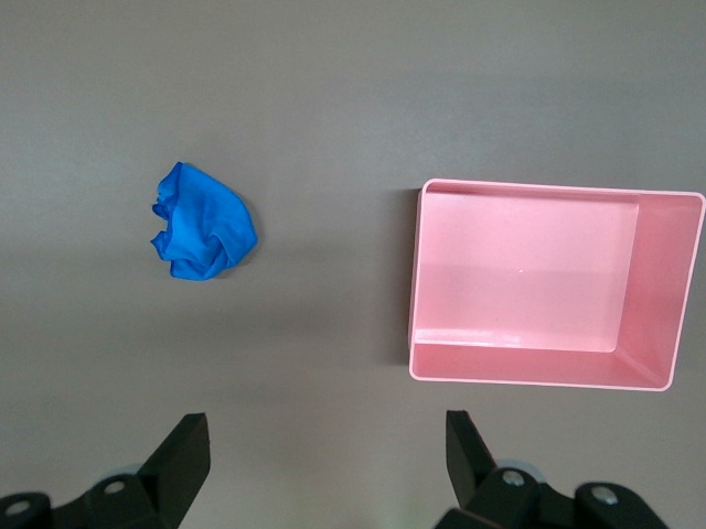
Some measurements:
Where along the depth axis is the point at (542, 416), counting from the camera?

About 63.3 centimetres from the camera.

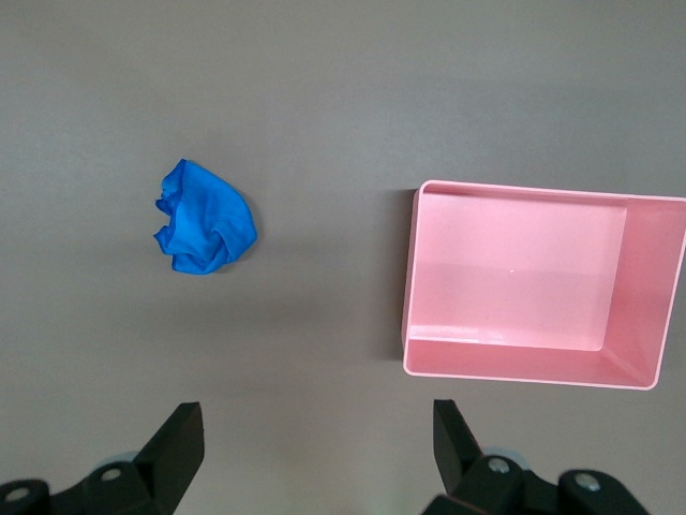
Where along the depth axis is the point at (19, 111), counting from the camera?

About 56.5 centimetres from the camera.

